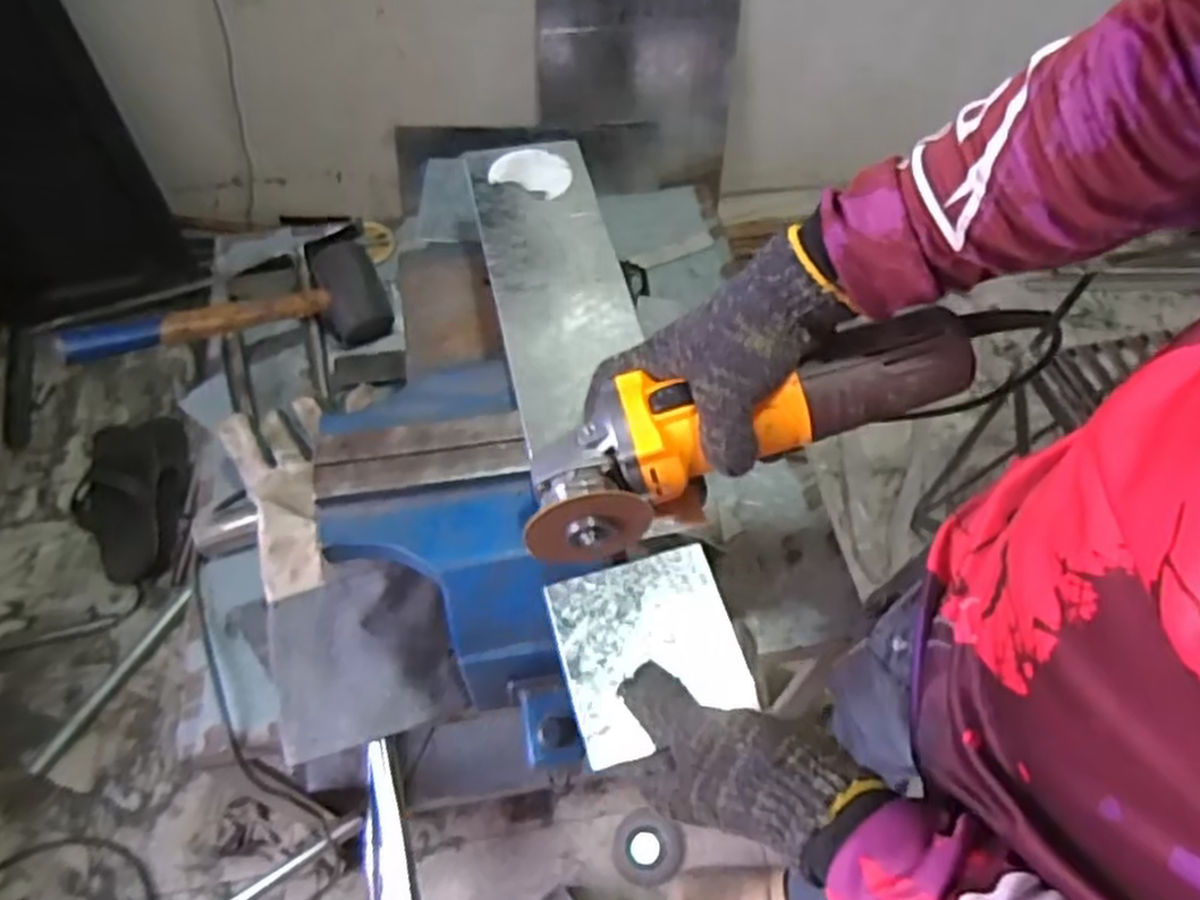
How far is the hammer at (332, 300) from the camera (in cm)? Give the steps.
Edge pixels: (66, 363), (371, 263)
Physical size parallel to the image plane ≈ 32.3 cm
Size in pixels = sqrt((371 - 66)^2 + (363 - 263)^2) = 321 px
Focal length ≈ 840 px
Distance = focal length * physical size / size in pixels = 840 * 32.3 / 321 = 84.5 cm
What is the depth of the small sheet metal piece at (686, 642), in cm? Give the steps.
Edge pixels: (597, 571), (651, 755)
Physical size parallel to the image plane ≈ 11.3 cm
Size in pixels = sqrt((651 - 597)^2 + (755 - 571)^2) = 192 px
Distance = focal length * physical size / size in pixels = 840 * 11.3 / 192 = 49.4 cm
